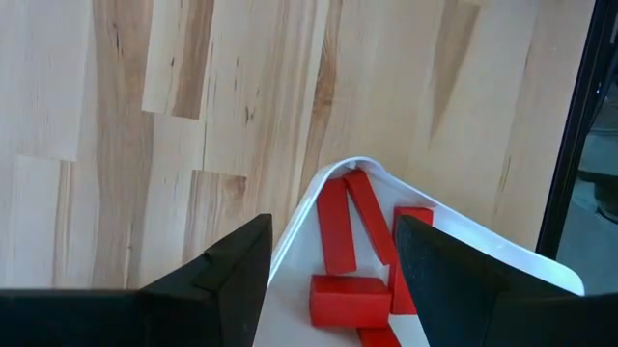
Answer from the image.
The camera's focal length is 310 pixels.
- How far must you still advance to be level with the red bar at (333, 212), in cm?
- Approx. 13.3 centimeters
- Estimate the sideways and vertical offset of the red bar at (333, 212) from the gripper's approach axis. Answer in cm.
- Right 0.8 centimeters / down 5.9 centimeters
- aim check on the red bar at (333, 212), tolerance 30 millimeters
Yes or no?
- No
